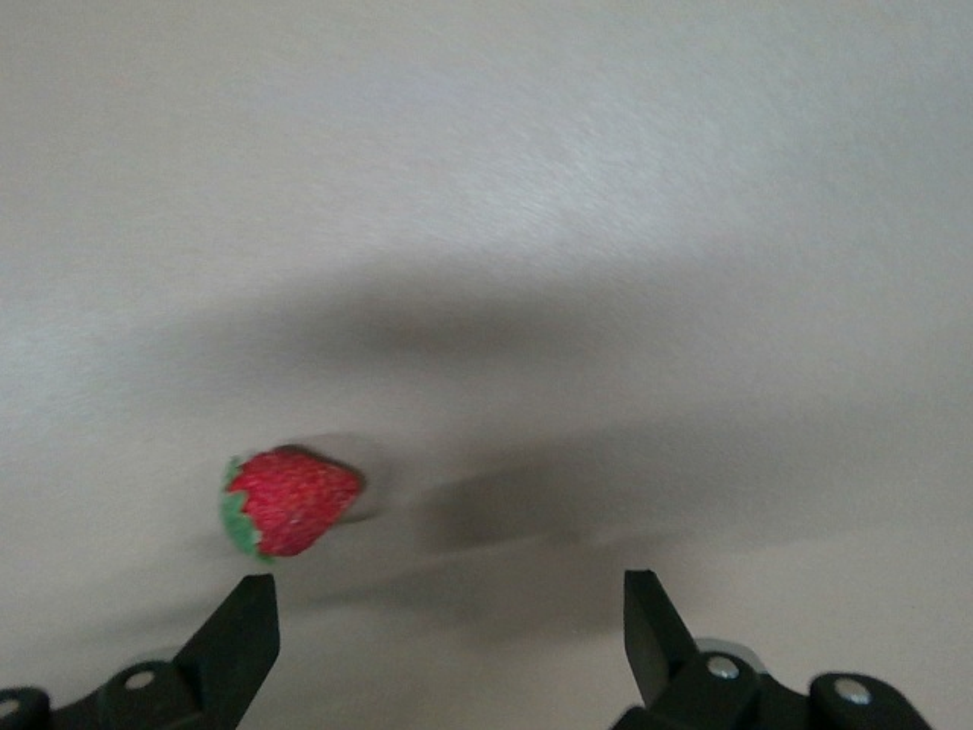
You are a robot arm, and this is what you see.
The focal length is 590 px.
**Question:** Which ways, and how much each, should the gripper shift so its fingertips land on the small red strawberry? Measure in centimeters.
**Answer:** 4.6 cm to the left; 2.5 cm up; 0.2 cm forward.

